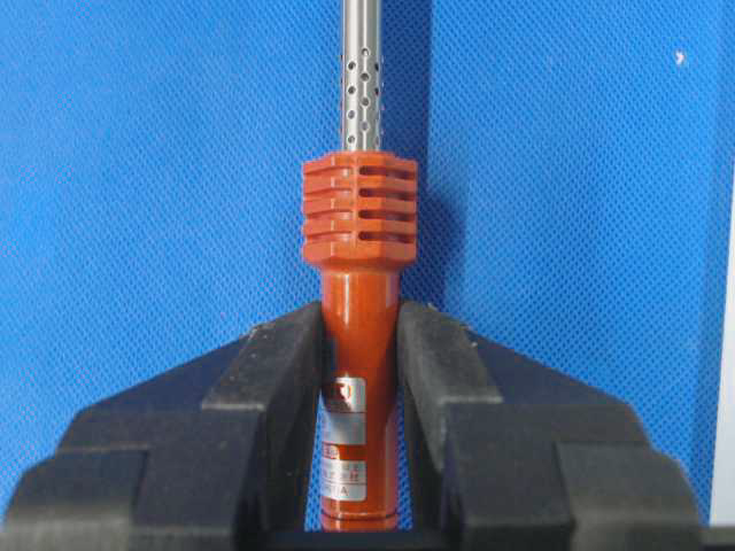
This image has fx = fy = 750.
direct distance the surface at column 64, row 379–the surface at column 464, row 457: 4.5 in
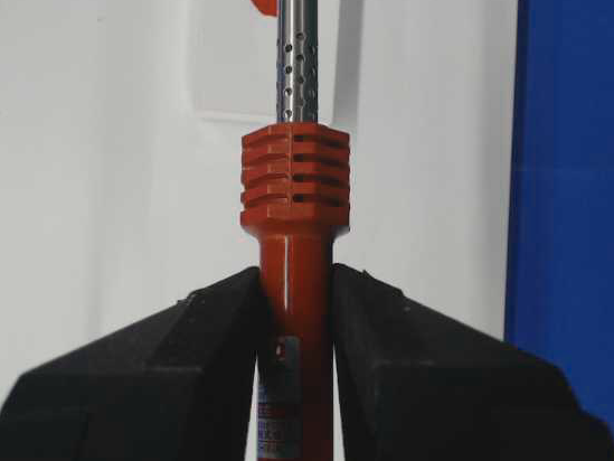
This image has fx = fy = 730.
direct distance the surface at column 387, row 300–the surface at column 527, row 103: 9.9 in
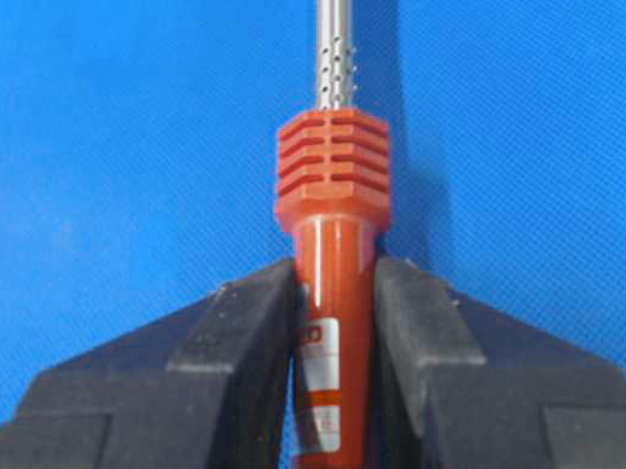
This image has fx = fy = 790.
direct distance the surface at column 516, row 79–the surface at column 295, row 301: 2.8 in
